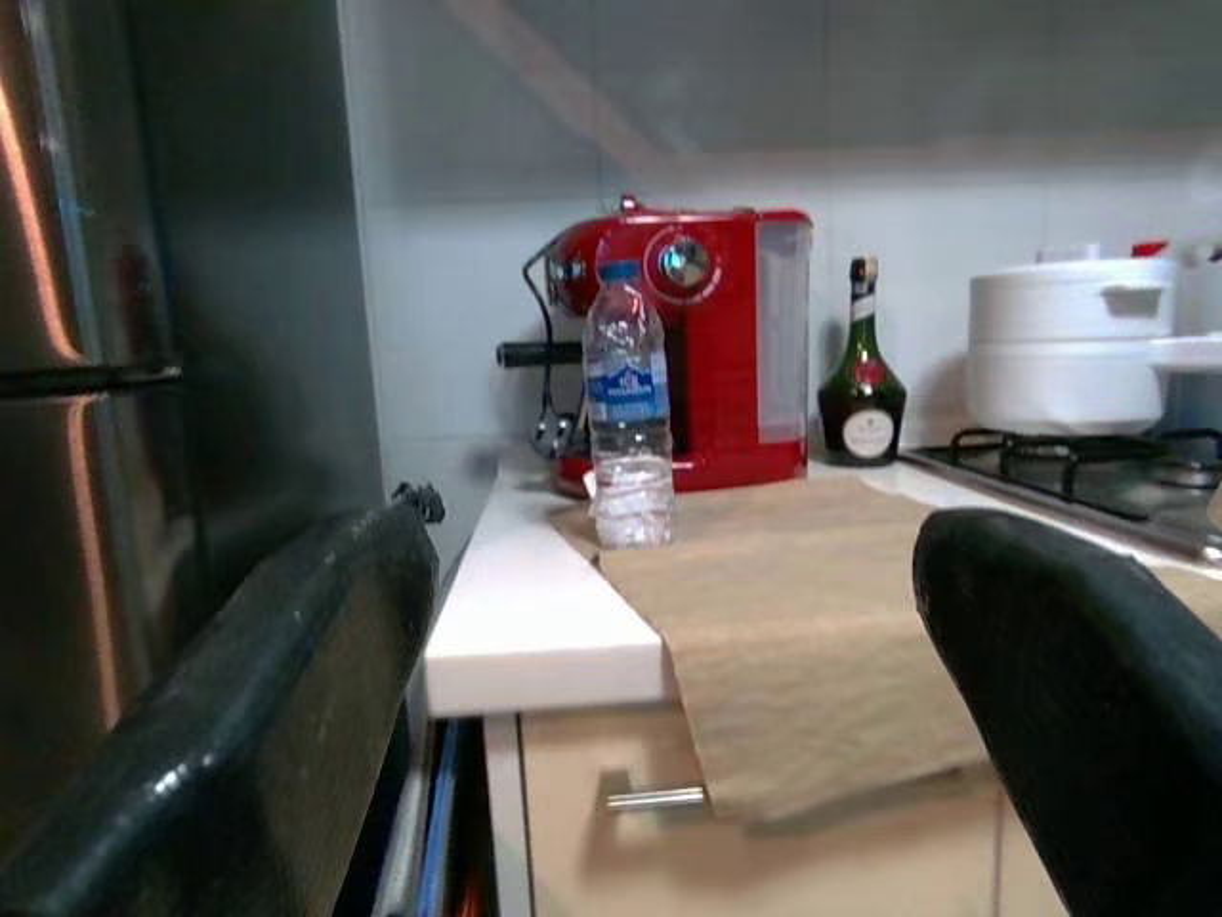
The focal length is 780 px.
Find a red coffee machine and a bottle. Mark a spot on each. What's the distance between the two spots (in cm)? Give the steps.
Red coffee machine: at (722, 272), depth ~ 71.9 cm
Bottle: at (621, 339), depth ~ 55.2 cm
Offset across the image ~ 12.9 cm
Depth offset = 71.9 - 55.2 = 16.7 cm
Distance = sqrt(offset across the image**2 + depth offset**2) = sqrt(12.9**2 + 16.7**2) = 21.1 cm
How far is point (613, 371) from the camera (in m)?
0.554
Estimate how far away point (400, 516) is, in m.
0.091
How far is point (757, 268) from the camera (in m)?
0.728
